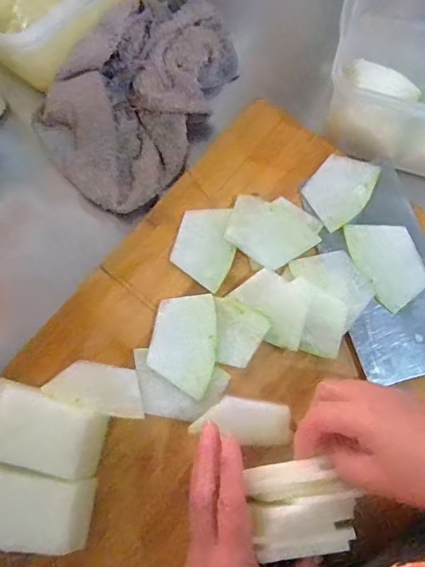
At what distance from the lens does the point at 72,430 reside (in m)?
0.335

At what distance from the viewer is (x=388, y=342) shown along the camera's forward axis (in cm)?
38.8

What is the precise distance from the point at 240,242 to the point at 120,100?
178mm

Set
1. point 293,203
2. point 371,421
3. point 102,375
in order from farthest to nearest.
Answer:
1. point 293,203
2. point 102,375
3. point 371,421

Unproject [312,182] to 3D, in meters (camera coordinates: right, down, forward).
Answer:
(0.088, -0.089, 0.425)

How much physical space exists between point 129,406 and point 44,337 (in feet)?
0.325

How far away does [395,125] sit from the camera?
1.368 feet

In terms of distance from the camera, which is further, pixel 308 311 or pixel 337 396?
pixel 308 311

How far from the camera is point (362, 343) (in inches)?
15.29

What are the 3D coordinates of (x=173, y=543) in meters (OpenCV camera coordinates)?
(-0.029, 0.193, 0.367)

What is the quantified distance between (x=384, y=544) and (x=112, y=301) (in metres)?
0.271

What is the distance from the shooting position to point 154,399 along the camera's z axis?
38.9 cm

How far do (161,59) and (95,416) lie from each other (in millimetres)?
317

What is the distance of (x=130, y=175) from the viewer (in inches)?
17.50

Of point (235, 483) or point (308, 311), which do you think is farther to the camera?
point (308, 311)

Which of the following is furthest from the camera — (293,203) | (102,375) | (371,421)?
(293,203)

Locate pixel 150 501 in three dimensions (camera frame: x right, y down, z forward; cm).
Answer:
(-4.7, 16.4, 37.2)

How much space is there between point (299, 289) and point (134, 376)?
0.149 meters

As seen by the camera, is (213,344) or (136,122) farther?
(136,122)

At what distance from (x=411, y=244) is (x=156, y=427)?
0.837 feet

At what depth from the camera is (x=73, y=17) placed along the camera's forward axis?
1.419 ft

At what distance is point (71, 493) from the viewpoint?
0.332m

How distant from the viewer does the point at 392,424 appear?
298mm
